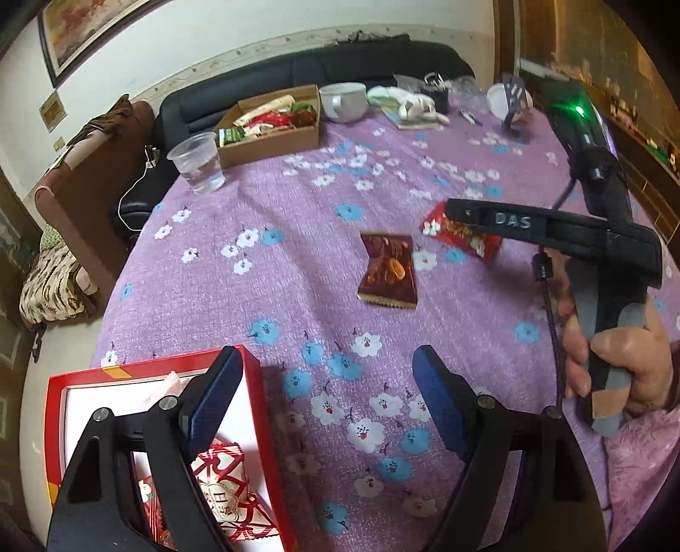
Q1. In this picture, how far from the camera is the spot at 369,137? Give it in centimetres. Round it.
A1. roughly 36cm

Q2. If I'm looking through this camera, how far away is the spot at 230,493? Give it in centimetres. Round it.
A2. roughly 10cm

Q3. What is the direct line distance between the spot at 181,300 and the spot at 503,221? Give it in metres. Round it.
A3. roughly 0.26m

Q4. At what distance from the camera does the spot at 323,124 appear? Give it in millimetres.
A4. roughly 402mm

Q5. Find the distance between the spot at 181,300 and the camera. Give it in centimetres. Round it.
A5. roughly 22cm

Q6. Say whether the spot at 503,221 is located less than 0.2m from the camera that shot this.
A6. yes

